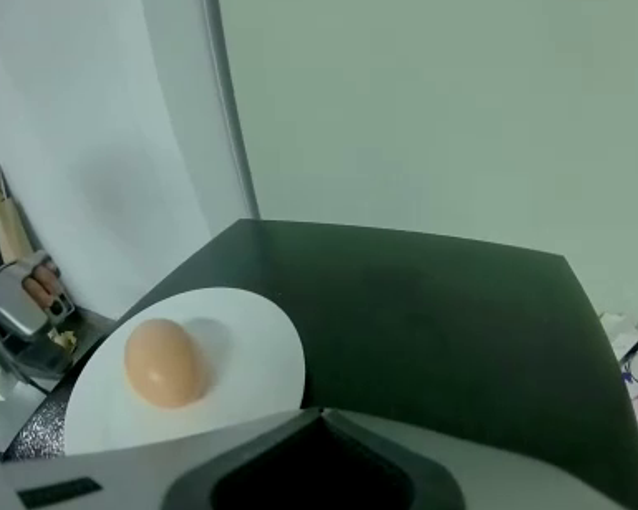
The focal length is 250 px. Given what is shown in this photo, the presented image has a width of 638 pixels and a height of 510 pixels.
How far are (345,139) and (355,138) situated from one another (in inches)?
0.79

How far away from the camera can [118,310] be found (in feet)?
2.508

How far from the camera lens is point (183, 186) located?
0.453m

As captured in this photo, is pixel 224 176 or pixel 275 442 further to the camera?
pixel 224 176

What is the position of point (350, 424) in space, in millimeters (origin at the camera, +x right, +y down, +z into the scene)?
(13, 67, 85)

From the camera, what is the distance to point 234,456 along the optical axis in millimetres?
61

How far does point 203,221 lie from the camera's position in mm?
486

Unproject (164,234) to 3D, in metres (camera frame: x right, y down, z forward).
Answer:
(-0.368, -0.055, 0.548)

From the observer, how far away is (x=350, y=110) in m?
0.447

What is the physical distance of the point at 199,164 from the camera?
452 mm

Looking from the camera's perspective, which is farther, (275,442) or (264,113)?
(264,113)

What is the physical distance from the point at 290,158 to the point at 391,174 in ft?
0.713

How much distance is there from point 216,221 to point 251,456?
20.21 inches

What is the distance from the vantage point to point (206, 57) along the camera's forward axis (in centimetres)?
40.9

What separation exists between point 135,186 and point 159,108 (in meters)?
0.221

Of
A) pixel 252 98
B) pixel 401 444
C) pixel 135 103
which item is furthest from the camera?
pixel 252 98

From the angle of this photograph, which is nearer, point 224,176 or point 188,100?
point 188,100

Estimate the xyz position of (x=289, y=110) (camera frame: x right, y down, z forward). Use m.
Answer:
(-0.060, -0.298, 0.481)

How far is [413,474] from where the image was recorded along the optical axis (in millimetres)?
53

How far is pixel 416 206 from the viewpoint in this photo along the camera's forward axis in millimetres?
499

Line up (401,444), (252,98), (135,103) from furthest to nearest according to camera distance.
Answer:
(252,98) > (135,103) > (401,444)

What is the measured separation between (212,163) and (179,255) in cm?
24.0

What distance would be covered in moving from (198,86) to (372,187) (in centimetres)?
39.8
